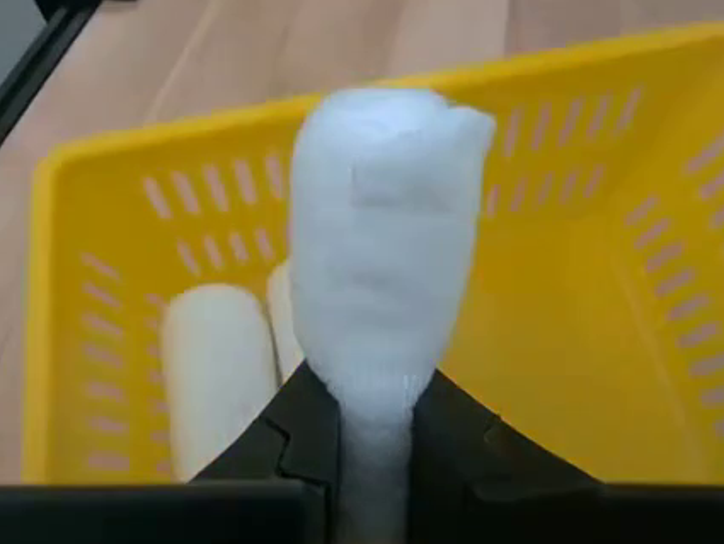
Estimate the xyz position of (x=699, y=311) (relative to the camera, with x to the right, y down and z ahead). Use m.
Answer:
(0.084, 0.010, 0.145)

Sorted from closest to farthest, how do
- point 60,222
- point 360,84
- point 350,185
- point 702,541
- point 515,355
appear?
1. point 702,541
2. point 350,185
3. point 60,222
4. point 515,355
5. point 360,84

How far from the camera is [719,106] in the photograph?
0.446ft

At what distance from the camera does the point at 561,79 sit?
13.9cm

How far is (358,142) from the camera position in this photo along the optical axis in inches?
3.05

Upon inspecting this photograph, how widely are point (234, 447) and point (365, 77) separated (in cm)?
19.2

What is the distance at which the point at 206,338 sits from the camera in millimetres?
131

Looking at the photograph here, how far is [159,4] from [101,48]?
39mm

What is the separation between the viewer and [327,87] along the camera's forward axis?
0.740ft

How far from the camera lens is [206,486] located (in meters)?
0.034

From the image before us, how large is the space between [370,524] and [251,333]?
0.061 m

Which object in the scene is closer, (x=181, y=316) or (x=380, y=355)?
(x=380, y=355)

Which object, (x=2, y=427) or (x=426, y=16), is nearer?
(x=2, y=427)

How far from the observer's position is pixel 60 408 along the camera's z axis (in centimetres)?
9.7

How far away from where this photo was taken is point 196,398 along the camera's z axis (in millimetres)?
120

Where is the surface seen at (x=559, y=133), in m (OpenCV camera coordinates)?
(0.052, -0.036, 0.151)

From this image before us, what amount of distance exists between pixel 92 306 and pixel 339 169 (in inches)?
2.87

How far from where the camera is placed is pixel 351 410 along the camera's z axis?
82 millimetres

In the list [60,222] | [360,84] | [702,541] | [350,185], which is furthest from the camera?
[360,84]

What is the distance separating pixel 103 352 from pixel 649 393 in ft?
0.452

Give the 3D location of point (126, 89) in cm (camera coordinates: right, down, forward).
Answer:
(-10.2, -7.9, 23.2)

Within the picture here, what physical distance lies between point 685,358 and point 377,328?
106mm

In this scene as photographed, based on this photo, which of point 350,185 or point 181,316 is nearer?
point 350,185
